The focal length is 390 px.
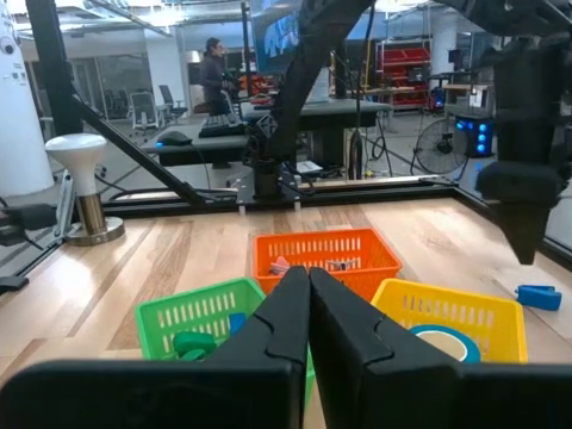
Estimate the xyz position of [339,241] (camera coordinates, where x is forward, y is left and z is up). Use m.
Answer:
(0.493, -0.067, -0.034)

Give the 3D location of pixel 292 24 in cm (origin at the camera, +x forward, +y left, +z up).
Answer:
(111.7, -1.8, 54.9)

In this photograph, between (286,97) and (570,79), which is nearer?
(570,79)

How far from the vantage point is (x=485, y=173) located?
36.6 centimetres

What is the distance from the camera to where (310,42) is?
56.3 cm

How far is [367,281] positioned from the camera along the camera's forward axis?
39.7 centimetres

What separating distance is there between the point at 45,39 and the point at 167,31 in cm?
352.3

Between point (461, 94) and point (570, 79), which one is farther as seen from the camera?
point (461, 94)

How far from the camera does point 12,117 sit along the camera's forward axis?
310.5 centimetres

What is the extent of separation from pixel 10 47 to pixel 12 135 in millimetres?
700

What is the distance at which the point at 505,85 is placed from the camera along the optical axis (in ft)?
1.269

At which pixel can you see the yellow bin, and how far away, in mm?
[449, 321], 349 mm

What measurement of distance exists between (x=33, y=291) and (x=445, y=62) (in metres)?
4.194

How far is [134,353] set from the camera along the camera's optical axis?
37.1 centimetres

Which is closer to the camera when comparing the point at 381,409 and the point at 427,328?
the point at 381,409

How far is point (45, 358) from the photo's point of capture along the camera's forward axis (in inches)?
14.48

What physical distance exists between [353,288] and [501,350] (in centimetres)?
13.8

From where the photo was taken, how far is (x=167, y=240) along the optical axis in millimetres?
643
